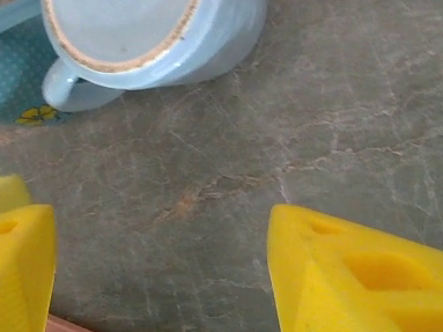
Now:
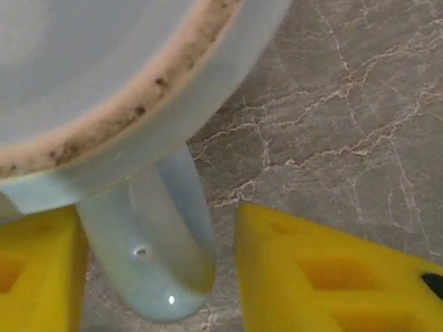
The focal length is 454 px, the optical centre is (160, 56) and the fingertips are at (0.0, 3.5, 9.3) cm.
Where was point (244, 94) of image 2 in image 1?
[325, 103]
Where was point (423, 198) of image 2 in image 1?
[441, 193]
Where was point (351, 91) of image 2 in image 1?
[394, 112]
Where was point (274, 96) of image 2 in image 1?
[344, 107]
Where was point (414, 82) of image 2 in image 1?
[440, 113]
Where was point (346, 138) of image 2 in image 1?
[388, 141]
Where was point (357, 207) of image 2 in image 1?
[393, 189]
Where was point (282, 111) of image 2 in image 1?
[348, 117]
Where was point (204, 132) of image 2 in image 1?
[298, 122]
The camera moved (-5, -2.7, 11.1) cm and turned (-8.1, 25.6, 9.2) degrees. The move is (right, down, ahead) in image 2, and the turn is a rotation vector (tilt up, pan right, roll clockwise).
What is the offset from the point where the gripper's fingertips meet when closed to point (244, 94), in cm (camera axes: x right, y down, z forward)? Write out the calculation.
Match in image 1: (325, 103)
Lens distortion: small
Corrected for the turn = (325, 103) rotated by (8.1, -25.6, -9.2) degrees = (116, 28)
Disparity in x = 116 - 244 = -128 px
Pixels from centre = 116 - 160 = -44 px
Depth = (focal length × move right - pixels from centre × move ahead) / disparity = (454 × (-5) - (-44) × 11.1) / (-128) = (-2270 - (-488.4)) / (-128) = -1781.6 / (-128) = 13.9 cm
Right of the camera = (x - centre x) × depth / focal length = (244 - 160) × 13.9 / 454 = 2.6 cm
Down from the camera = (y - centre y) × depth / focal length = (94 - 56) × 13.9 / 454 = 1.2 cm
From the fingertips = (right, down, depth) - fingertips = (2.6, 1.2, 13.9) - (0.0, 3.5, 9.3) = (2.6, -2.3, 4.6) cm
Is that point where the fingertips would close? no
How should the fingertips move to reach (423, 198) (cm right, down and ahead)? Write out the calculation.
Match in image 1: (441, 193)
Lens distortion: small
Corrected for the turn = (441, 193) rotated by (8.1, -25.6, -9.2) degrees = (216, 86)
Disparity in x = 216 - 423 = -207 px
Pixels from centre = 216 - 160 = 56 px
Depth = (focal length × move right - pixels from centre × move ahead) / disparity = (454 × (-5) - 56 × 11.1) / (-207) = (-2270 - 621.6) / (-207) = -2891.6 / (-207) = 14.0 cm
Right of the camera = (x - centre x) × depth / focal length = (423 - 160) × 14.0 / 454 = 8.1 cm
Down from the camera = (y - centre y) × depth / focal length = (198 - 56) × 14.0 / 454 = 4.4 cm
From the fingertips = (right, down, depth) - fingertips = (8.1, 4.4, 14.0) - (0.0, 3.5, 9.3) = (8.1, 0.9, 4.7) cm
Is that point where the fingertips would close? no
